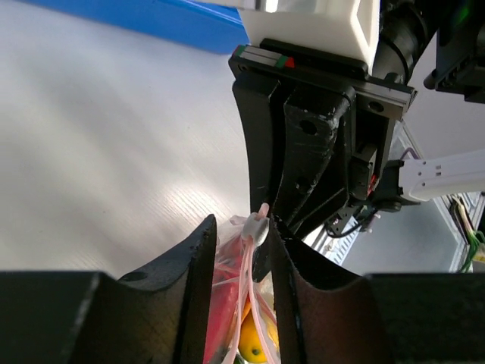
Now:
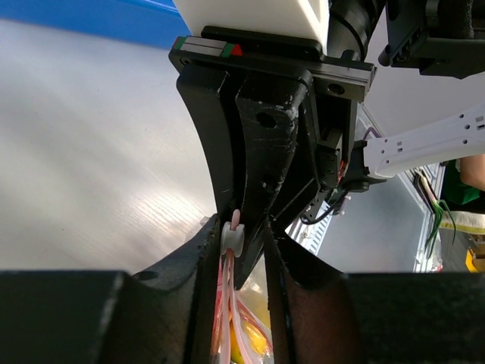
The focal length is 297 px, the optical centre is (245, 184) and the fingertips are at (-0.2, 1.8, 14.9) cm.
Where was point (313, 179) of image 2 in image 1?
[343, 188]
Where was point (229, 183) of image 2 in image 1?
[266, 181]
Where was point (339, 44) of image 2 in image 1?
[384, 66]
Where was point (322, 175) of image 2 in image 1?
[352, 186]
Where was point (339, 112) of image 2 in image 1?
[377, 129]
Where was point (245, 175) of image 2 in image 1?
[281, 175]
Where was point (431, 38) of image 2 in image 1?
[479, 67]
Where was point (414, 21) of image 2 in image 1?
[464, 49]
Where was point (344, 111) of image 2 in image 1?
[381, 128]
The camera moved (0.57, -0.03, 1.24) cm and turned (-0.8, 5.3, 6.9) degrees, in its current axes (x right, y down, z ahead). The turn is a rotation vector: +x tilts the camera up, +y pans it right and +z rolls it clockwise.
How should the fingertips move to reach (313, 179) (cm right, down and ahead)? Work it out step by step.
Match in image 1: (343, 188)
Lens distortion: small
With the camera's turn undone = (343, 188) rotated by (0.8, -5.3, -6.9) degrees = (313, 174)
Parallax in y = 174 - 179 = -5 px, too small to triangulate
Depth by eye ≈ 16.7 cm
Right of the camera = (x - centre x) * depth / focal length = (313 - 245) * 16.7 / 297 = 3.8 cm
Down from the camera = (y - centre y) * depth / focal length = (179 - 184) * 16.7 / 297 = -0.3 cm
From the fingertips = (right, down, depth) - fingertips = (3.8, -0.3, 16.7) - (-0.2, 1.8, 14.9) = (4.0, -2.1, 1.8) cm
Between the fingers? no
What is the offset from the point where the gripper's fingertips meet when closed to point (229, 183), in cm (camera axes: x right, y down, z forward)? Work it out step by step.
Match in image 1: (266, 181)
Lens distortion: too large to triangulate
Depth by eye ≈ 14.8 cm
Right of the camera = (x - centre x) * depth / focal length = (229 - 245) * 14.8 / 297 = -0.8 cm
Down from the camera = (y - centre y) * depth / focal length = (183 - 184) * 14.8 / 297 = 0.0 cm
From the fingertips = (right, down, depth) - fingertips = (-0.8, 0.0, 14.8) - (-0.2, 1.8, 14.9) = (-0.6, -1.8, -0.1) cm
Between the fingers? maybe
